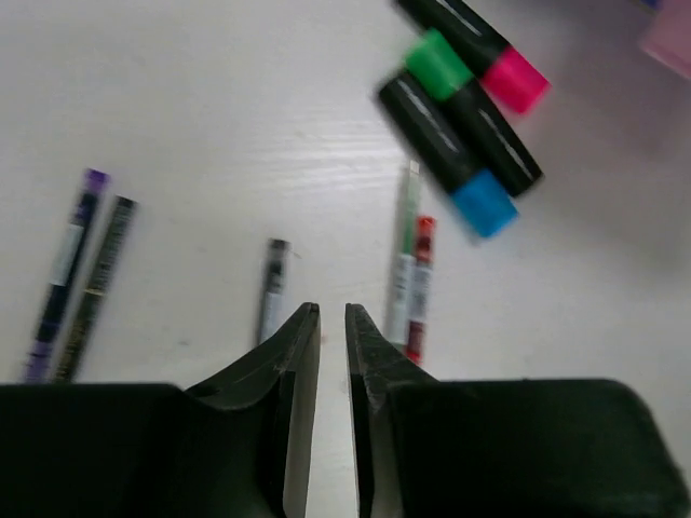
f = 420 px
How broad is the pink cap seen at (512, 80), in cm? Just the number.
3.3
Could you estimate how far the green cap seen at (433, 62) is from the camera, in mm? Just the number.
231
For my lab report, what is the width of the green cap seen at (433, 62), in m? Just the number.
0.034
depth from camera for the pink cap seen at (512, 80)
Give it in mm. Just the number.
240
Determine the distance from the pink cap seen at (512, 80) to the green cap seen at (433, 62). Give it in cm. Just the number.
4.8
